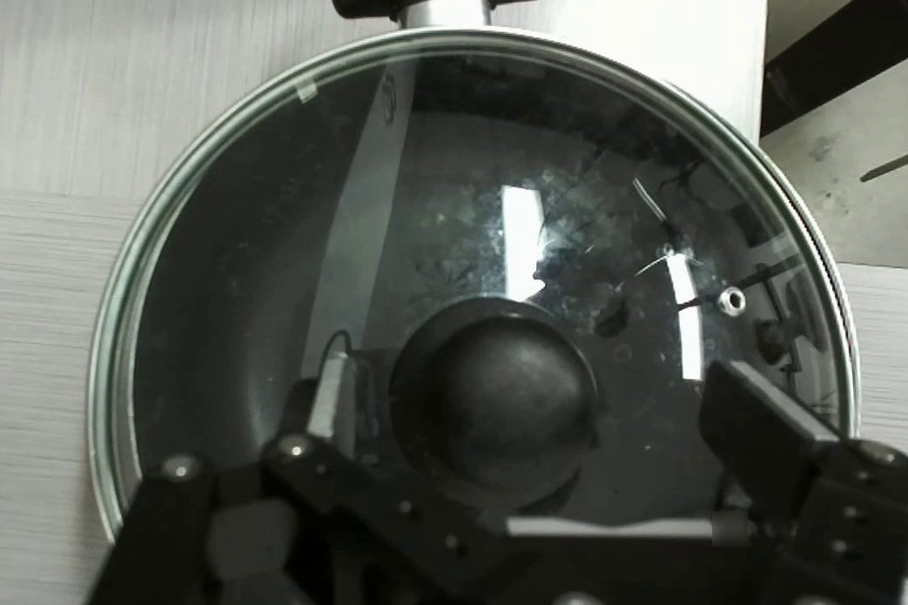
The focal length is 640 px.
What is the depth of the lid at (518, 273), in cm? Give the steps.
True size ≈ 23.0 cm
Opposite edges: (155, 228), (841, 313)
Apparent size = √((841 − 155)² + (313 − 228)²) = 691 px
Depth = focal length × true size / apparent size = 640 × 23.0 / 691 = 21.3 cm
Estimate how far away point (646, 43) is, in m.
0.329
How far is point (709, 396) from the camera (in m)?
0.159
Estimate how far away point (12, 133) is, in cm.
33.0
